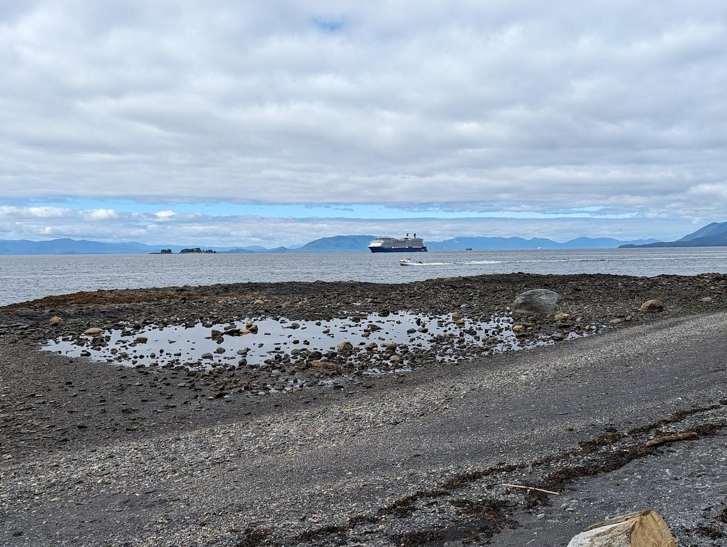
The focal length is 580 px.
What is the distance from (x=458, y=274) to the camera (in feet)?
240

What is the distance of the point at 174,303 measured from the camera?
1411 inches

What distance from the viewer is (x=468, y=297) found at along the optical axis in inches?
1464

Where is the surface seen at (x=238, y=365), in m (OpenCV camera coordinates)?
(-4.00, 2.98, 18.59)

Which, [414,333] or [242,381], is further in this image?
[414,333]

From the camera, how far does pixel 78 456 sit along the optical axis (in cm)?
1041

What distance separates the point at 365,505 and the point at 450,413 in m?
4.96

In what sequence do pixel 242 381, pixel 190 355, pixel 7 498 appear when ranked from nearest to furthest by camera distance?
pixel 7 498 → pixel 242 381 → pixel 190 355

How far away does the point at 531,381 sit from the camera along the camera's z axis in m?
14.6

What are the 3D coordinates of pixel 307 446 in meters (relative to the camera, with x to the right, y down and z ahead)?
(-1.00, 3.09, 10.31)

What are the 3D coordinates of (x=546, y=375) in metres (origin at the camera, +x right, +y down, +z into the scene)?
(4.80, 2.69, 15.18)

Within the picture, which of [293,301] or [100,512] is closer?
[100,512]

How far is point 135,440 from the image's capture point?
11403 millimetres

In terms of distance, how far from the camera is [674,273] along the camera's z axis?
242 ft

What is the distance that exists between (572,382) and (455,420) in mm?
4211

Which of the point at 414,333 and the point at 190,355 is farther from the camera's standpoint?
the point at 414,333

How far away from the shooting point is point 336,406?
13.3 metres

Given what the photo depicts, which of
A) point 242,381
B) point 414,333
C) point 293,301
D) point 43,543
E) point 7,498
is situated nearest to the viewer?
point 43,543

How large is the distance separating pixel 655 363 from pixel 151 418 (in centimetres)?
1291

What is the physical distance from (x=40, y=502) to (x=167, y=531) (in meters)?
2.50

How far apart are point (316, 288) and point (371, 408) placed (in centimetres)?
3397

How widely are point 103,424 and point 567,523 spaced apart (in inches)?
398

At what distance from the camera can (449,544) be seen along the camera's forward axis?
623 centimetres
